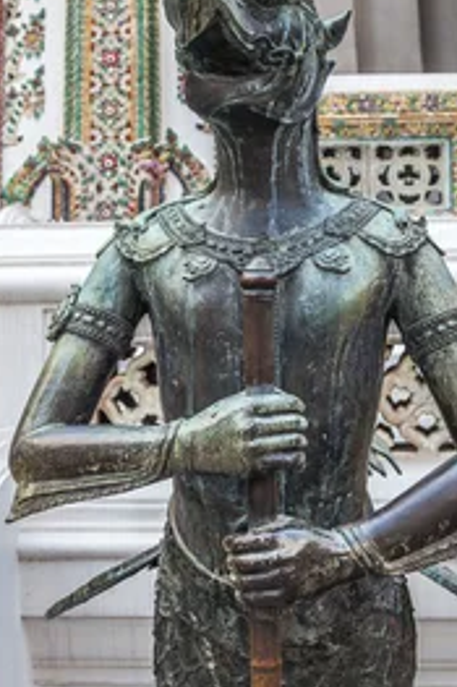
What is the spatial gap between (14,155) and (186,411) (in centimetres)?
441

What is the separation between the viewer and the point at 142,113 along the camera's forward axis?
5.59 metres

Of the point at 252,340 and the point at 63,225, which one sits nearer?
the point at 252,340

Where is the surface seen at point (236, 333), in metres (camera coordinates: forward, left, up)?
(1.42, -0.01, 0.01)

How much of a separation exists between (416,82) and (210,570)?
15.1 feet

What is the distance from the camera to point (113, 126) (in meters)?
5.60

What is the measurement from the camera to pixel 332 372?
1.42m

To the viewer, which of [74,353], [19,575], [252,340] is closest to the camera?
[252,340]

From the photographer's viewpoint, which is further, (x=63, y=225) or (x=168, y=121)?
(x=168, y=121)

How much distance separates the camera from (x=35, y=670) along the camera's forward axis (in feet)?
8.84

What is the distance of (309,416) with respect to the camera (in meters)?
1.42

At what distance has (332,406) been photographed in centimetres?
142

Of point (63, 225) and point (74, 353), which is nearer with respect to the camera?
point (74, 353)

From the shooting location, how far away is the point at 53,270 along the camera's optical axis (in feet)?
9.32

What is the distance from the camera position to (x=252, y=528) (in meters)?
1.29

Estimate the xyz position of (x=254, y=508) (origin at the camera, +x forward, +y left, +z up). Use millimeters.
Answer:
(1290, -32, -202)

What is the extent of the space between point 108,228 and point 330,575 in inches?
74.2

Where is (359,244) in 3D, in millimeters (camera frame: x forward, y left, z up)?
(1447, -177, 132)

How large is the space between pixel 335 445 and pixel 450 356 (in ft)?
0.64

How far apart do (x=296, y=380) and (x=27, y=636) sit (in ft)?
5.17

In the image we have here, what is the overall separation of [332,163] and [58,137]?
1.41 meters

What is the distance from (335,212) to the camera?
1.48m

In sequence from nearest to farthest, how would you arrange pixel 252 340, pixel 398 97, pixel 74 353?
1. pixel 252 340
2. pixel 74 353
3. pixel 398 97
